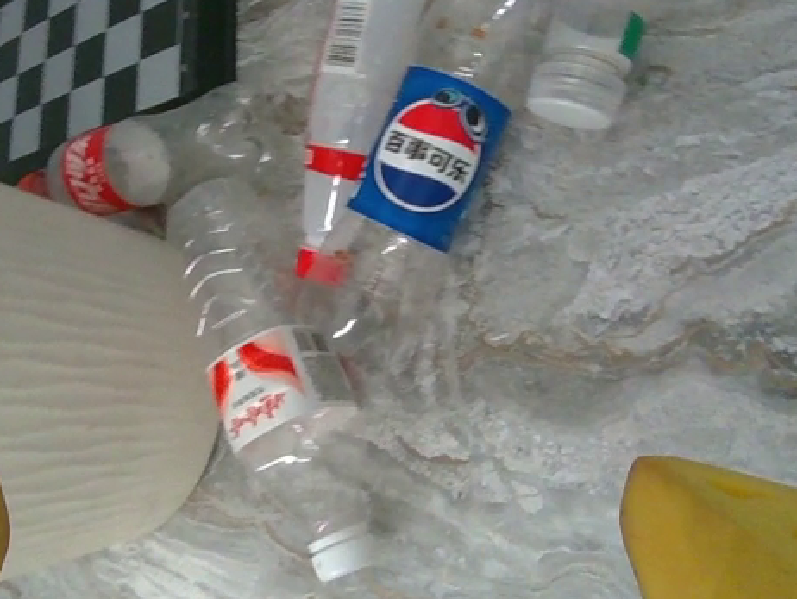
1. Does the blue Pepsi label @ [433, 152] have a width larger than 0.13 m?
No.
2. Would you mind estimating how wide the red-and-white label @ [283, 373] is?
0.045 m.
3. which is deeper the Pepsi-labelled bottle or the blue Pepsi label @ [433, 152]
The Pepsi-labelled bottle.
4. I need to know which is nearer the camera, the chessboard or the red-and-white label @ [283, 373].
The red-and-white label.
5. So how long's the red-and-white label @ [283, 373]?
0.067 m.
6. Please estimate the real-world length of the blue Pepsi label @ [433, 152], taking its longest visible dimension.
0.076 m.
